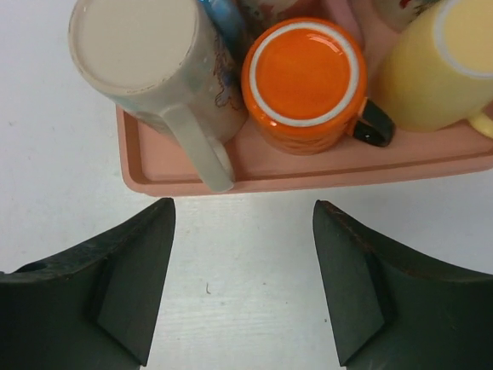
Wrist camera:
1. What is the remaining forward travel for the fingers to reach the orange cup? Report lengths in centimeters. Leave out the unit.
10.0
2. Please report the left/right offset of the orange cup from the gripper. Report lengths in centimeters. Leave out the unit. Positive means right.
3.8
3. How far is the yellow mug from the end of the gripper fingers? Report lengths in centimeters. Leave out the unit.
14.7
4. How far do I shift left or right to line up with the pink tray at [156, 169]? Report lengths in centimeters. Leave out the unit. Count right as positive.
-8.5
5. If the end effector travels 6.3 centimeters straight along where it's pointed, does it stop short of the pink tray?
yep
